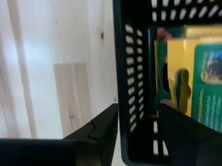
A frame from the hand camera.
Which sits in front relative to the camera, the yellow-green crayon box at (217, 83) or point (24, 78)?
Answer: the yellow-green crayon box at (217, 83)
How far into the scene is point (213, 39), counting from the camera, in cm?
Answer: 8.6 cm
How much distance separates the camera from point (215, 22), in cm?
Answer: 11.1 cm
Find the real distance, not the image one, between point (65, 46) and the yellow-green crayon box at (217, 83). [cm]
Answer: 13.6 cm
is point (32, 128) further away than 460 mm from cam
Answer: no
